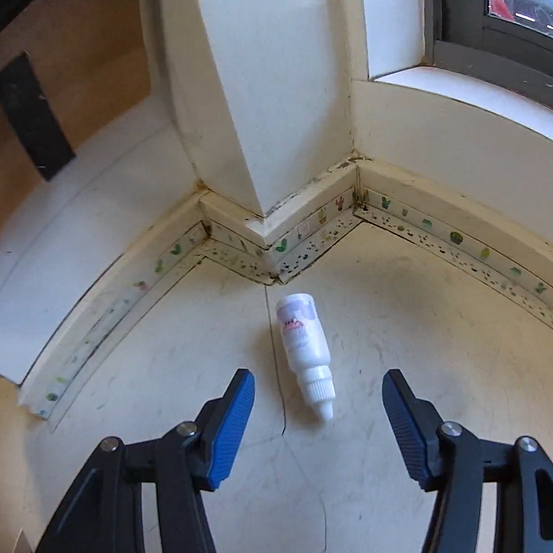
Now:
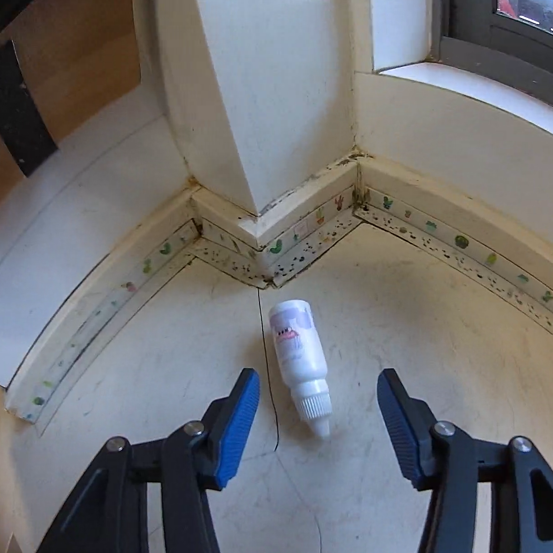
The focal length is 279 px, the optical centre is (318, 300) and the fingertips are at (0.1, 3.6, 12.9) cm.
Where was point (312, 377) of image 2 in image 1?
[316, 363]
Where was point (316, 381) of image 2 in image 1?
[320, 367]
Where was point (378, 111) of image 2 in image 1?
[375, 116]
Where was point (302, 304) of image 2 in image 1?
[306, 297]
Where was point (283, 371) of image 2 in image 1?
[290, 358]
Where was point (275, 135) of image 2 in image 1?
[278, 141]
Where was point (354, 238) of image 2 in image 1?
[354, 237]
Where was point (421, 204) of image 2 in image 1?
[418, 203]
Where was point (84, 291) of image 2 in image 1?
[98, 290]
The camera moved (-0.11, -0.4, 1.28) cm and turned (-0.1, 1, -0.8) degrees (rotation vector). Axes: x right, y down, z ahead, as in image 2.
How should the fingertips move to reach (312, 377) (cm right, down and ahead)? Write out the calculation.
In image 1: (316, 363)
Lens distortion: small
With the camera's turn undone = (316, 363) rotated by (0.1, -1, 0.8) degrees = (310, 362)
Disparity in y = 362 - 377 = -15 px
Pixels from centre = 362 - 300 = 62 px
Depth = (focal length · move down - pixels from centre · move ahead) / disparity = (279 · (-0.4) - 62 · 1.28) / (-15) = (-111.6 - 79.36) / (-15) = -190.96 / (-15) = 12.7 cm
Right of the camera = (x - centre x) · depth / focal length = (312 - 318) · 12.7 / 279 = -0.3 cm
Down from the camera = (y - centre y) · depth / focal length = (377 - 300) · 12.7 / 279 = 3.5 cm
From the fingertips = (right, down, depth) - fingertips = (-0.3, 3.5, 12.7) - (0.1, 3.6, 12.9) = (-0.4, -0.1, -0.2) cm
Would closing now pinch that exact spot? yes
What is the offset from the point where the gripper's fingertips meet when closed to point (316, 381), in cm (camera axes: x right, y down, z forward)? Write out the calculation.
In image 1: (320, 367)
Lens distortion: small
With the camera's turn undone = (320, 367) rotated by (0.1, -1, 0.8) degrees = (314, 366)
Disparity in y = 366 - 381 = -15 px
Pixels from centre = 366 - 300 = 66 px
Depth = (focal length · move down - pixels from centre · move ahead) / disparity = (279 · (-0.4) - 66 · 1.28) / (-15) = (-111.6 - 84.48) / (-15) = -196.08 / (-15) = 13.1 cm
Right of the camera = (x - centre x) · depth / focal length = (316 - 318) · 13.1 / 279 = -0.1 cm
Down from the camera = (y - centre y) · depth / focal length = (381 - 300) · 13.1 / 279 = 3.8 cm
From the fingertips = (right, down, depth) - fingertips = (-0.1, 3.8, 13.1) - (0.1, 3.6, 12.9) = (-0.2, 0.2, 0.2) cm
Would closing now pinch that exact spot? yes
